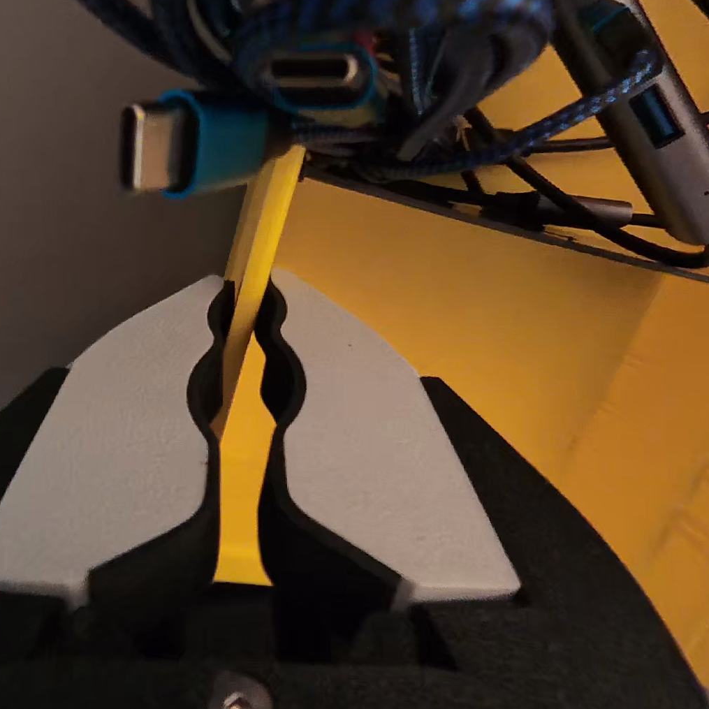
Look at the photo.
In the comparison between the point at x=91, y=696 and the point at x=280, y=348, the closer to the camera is the point at x=91, y=696.
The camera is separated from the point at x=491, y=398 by 10.1 inches.
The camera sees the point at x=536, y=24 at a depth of 2.9 inches.
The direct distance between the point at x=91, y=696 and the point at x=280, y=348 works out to 2.4 inches.
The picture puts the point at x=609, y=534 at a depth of 10.7 inches.
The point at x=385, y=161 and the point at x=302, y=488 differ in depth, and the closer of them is the point at x=302, y=488.
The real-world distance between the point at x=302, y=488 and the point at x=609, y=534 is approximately 9.1 inches.
